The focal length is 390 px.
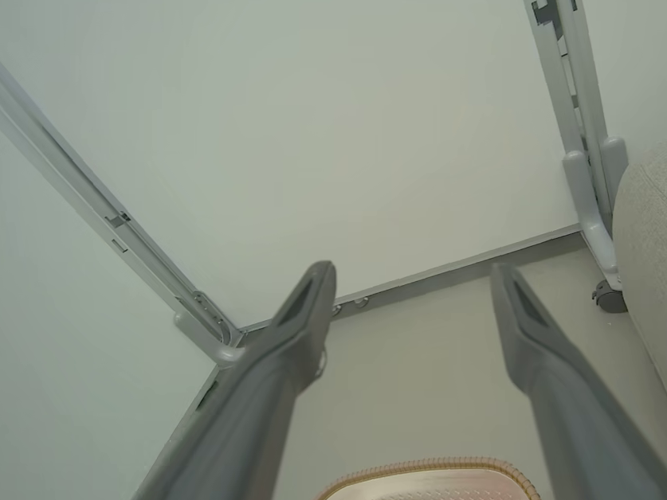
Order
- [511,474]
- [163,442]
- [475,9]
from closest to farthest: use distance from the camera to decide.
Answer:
[511,474], [475,9], [163,442]

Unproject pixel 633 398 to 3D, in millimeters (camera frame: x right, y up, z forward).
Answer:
(421, -213, 490)

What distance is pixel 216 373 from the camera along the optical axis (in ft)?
3.395

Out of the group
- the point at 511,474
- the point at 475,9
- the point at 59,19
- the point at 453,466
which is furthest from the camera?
the point at 59,19

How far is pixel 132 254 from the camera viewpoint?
0.940 metres

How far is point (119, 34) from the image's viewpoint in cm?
76.4

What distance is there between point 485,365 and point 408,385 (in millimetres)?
158

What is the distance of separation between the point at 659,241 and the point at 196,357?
97.1cm

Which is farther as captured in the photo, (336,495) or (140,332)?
(140,332)

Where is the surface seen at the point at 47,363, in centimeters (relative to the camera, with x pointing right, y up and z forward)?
(-50.1, -20.0, 76.2)

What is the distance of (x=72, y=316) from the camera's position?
81.6 centimetres

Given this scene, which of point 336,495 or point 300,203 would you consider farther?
point 300,203

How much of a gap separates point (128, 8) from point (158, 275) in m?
0.574

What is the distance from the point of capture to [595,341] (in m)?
0.588

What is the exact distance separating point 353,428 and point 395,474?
0.298 meters

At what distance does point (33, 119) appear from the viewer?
895 mm

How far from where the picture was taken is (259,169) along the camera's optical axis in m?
0.852

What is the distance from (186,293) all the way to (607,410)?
43.45 inches

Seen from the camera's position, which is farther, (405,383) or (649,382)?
(405,383)

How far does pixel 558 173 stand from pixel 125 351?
3.089ft

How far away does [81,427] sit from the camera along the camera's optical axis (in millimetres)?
778

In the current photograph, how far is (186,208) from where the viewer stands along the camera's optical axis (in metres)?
0.960

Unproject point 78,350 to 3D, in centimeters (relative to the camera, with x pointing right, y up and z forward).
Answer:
(-47.5, -19.0, 80.7)
